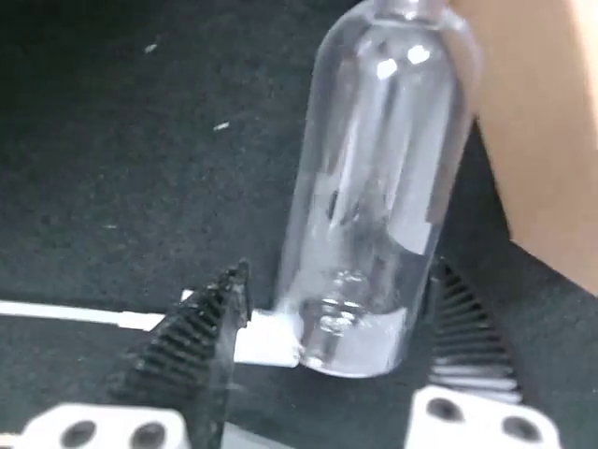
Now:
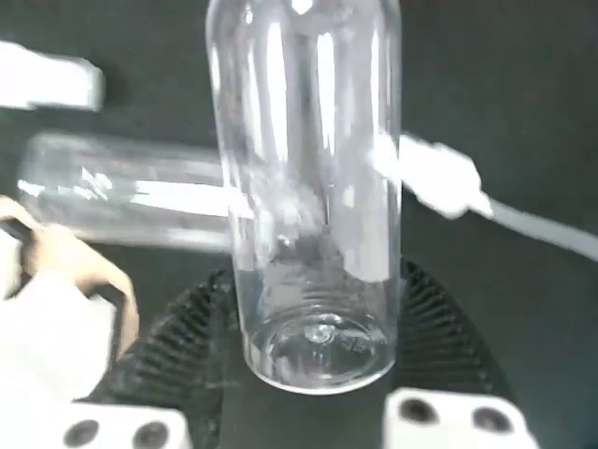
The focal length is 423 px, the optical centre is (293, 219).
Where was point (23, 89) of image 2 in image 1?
hidden
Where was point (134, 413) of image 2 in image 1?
on the gripper
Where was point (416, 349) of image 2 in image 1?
on the gripper
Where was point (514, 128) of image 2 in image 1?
out of view
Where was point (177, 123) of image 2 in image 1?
[330, 435]
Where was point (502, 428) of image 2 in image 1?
on the gripper
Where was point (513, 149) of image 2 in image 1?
out of view
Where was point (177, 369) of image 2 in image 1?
on the gripper
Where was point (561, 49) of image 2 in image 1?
out of view
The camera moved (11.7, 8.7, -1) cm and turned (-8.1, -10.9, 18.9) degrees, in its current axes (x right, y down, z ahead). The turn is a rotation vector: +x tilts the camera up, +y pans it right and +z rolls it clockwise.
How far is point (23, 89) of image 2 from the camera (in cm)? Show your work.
Same point in image 1: hidden, so can't triangulate
Depth by eye ≈ 17.0 cm
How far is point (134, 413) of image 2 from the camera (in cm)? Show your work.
Same point in image 1: it moves with the camera, so can't triangulate
Depth by eye ≈ 7.8 cm
